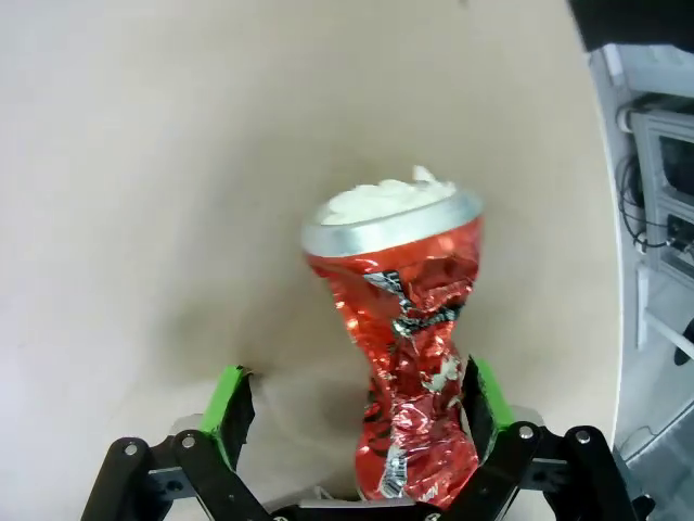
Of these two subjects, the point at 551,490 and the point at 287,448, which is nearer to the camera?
the point at 551,490

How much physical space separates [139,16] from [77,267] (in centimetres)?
9.2

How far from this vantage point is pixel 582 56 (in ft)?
0.399

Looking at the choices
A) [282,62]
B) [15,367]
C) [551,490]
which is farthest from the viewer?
[15,367]

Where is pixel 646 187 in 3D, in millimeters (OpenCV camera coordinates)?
(977, -263, 998)

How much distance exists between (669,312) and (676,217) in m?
0.697

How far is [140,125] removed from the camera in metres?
0.109

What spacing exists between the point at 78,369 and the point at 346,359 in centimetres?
11.9

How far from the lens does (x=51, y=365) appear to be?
0.448ft

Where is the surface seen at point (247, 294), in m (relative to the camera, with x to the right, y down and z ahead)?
(-0.036, 0.010, 0.139)

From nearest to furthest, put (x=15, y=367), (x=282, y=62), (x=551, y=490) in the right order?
(x=551, y=490) → (x=282, y=62) → (x=15, y=367)

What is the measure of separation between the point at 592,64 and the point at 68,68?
4.194ft

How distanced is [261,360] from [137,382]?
0.057 metres

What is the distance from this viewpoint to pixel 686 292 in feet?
4.443

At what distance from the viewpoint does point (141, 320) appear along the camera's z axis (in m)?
0.136

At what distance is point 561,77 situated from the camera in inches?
4.88

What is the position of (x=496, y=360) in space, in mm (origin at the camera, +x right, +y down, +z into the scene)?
(70, 44, 173)

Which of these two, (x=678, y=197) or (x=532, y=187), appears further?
(x=678, y=197)

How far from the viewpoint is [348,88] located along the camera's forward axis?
4.59 inches

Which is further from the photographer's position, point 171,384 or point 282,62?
point 171,384

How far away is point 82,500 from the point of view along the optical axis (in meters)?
0.176

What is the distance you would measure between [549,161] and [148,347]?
0.176 m

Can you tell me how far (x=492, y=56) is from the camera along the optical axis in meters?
0.118
